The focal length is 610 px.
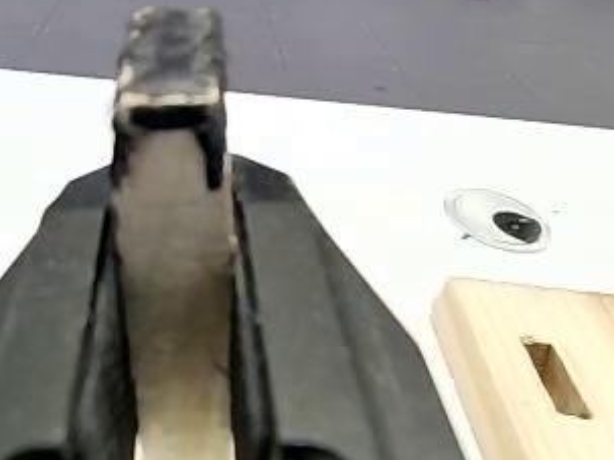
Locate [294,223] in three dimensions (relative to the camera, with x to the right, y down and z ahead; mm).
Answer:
(-2, -1, 73)

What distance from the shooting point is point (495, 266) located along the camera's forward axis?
0.364 meters

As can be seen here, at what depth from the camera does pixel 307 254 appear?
6.9 cm

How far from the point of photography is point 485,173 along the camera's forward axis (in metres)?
0.456

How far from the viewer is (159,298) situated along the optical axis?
0.231ft

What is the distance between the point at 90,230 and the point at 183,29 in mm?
26

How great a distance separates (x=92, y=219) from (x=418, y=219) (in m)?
0.332

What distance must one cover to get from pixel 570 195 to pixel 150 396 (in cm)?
42.2

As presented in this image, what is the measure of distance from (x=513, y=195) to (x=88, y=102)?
0.300 meters

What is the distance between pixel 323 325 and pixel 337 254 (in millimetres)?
11

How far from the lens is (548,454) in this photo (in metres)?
0.231

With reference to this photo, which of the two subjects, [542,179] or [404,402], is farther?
[542,179]

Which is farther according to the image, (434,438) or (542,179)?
(542,179)

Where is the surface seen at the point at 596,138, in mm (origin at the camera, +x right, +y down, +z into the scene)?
(232, -76, 530)

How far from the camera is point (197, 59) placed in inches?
2.55

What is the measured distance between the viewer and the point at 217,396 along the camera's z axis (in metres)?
0.079

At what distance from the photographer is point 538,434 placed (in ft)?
0.778

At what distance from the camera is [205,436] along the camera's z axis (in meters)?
0.083

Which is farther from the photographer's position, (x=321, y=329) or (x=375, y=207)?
(x=375, y=207)

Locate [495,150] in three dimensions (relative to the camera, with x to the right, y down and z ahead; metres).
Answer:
(0.141, -0.061, 0.485)

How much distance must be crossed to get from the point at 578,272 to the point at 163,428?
1.124ft
